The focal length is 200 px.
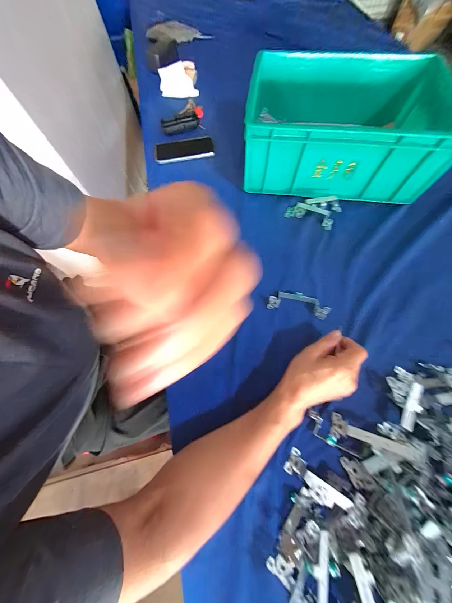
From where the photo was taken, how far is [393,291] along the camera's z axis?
1.292 ft

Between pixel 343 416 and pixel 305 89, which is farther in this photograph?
pixel 305 89

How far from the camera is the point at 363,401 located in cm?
32.0

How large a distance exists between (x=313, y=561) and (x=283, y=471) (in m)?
0.081

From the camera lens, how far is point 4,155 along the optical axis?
0.180 meters

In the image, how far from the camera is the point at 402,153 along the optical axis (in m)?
0.373

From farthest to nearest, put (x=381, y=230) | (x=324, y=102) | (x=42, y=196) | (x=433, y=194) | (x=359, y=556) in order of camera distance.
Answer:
1. (x=324, y=102)
2. (x=433, y=194)
3. (x=381, y=230)
4. (x=359, y=556)
5. (x=42, y=196)

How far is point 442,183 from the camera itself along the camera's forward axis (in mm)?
500

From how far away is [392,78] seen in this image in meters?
0.479

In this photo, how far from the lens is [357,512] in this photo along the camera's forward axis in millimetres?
248

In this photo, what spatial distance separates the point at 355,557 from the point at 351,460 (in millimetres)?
94

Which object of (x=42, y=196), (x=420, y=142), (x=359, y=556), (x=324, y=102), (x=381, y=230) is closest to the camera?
(x=42, y=196)

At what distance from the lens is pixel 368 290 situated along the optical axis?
0.396 metres

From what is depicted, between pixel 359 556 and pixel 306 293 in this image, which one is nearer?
pixel 359 556

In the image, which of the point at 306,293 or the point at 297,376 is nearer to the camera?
the point at 297,376

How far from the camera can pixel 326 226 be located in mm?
457

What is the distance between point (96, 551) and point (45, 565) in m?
0.036

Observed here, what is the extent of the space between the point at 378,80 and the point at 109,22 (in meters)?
1.793

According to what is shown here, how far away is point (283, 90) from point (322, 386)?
732 millimetres

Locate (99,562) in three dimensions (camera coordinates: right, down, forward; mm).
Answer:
(-109, 225, 173)

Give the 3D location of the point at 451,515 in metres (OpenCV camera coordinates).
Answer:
(0.274, 0.259, 0.243)

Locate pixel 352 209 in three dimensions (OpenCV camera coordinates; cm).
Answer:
(29.3, -21.3, 46.7)

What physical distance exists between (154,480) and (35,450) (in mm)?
137
